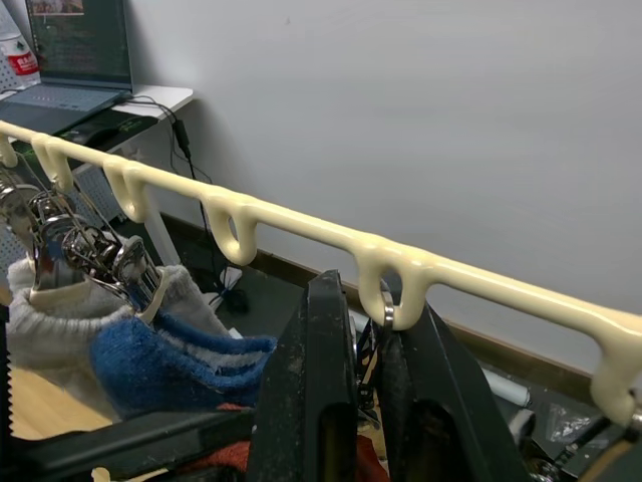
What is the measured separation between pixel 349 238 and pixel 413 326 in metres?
0.02

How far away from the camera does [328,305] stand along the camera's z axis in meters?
0.08

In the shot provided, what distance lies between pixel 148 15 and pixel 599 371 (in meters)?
1.12

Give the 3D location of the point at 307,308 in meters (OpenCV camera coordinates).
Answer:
(-0.003, 0.014, 0.078)

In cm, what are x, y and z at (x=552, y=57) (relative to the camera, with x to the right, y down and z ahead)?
(34.3, -27.1, 58.8)

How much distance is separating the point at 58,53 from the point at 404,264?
51.51 inches

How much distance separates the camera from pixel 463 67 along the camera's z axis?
661 millimetres

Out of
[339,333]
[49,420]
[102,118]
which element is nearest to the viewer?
[339,333]

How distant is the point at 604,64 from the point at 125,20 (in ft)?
3.39

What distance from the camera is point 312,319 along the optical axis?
75 millimetres

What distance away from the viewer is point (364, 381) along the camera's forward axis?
3.14 inches

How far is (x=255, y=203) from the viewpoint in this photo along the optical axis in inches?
3.51

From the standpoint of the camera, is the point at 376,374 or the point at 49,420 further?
the point at 49,420

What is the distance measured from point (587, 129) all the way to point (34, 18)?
1.32 m

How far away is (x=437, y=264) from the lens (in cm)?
7.2

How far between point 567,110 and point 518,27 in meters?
0.15

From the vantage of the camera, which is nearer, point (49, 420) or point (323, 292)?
point (323, 292)

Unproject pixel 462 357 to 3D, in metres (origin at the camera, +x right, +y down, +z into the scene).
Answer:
(0.024, 0.021, 0.069)

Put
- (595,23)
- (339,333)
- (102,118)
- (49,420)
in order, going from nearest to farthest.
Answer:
(339,333) → (49,420) → (595,23) → (102,118)

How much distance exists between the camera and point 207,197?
9.0cm

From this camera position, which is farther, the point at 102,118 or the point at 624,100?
the point at 102,118

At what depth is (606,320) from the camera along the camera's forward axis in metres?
0.07

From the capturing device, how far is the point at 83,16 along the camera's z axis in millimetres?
983
